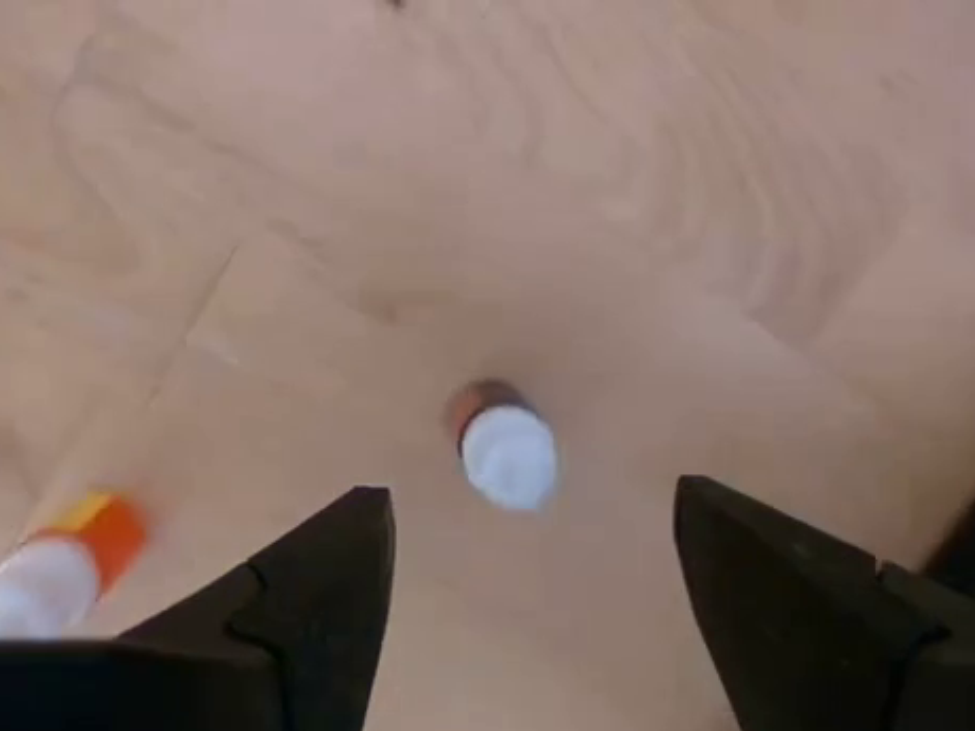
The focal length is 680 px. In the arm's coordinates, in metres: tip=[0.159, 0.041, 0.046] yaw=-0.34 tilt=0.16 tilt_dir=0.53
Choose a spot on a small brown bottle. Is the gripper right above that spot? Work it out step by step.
Small brown bottle: at (501, 448)
Going straight down, the gripper lands at: (511, 445)
Error right in the picture ≈ -0.002 m
Error up in the picture ≈ -0.001 m
Picture right, in the arm's axes = (cos(yaw), sin(yaw)) = (cos(-0.34), sin(-0.34)) = (0.943, -0.333)
Picture up, in the arm's axes = (-sin(yaw), cos(yaw)) = (0.333, 0.943)
Move = error right × picture right + error up × picture up = -0.002 × (0.943, -0.333) + (-0.001) × (0.333, 0.943) = (-0.002, 0.000) m
Goal = tip + move = (0.159, 0.041) + (-0.002, 0.000) = (0.157, 0.041) m
Length of the move = √((-0.002)² + 0.000²) = 0.002 m
Lined up (within 0.02 m)? 0.002 < 0.02, so yes
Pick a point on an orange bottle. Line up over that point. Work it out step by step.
Orange bottle: at (56, 571)
Going straight down, the gripper lands at: (511, 445)
Error right in the picture ≈ -0.088 m
Error up in the picture ≈ -0.023 m
Picture right, in the arm's axes = (cos(yaw), sin(yaw)) = (cos(-0.34), sin(-0.34)) = (0.943, -0.333)
Picture up, in the arm's axes = (-sin(yaw), cos(yaw)) = (0.333, 0.943)
Move = error right × picture right + error up × picture up = -0.088 × (0.943, -0.333) + (-0.023) × (0.333, 0.943) = (-0.091, 0.008) m
Goal = tip + move = (0.159, 0.041) + (-0.091, 0.008) = (0.068, 0.049) m
Length of the move = √((-0.091)² + 0.008²) = 0.091 m
Already lined up (within 0.02 m)? 0.091 ≥ 0.02, so no
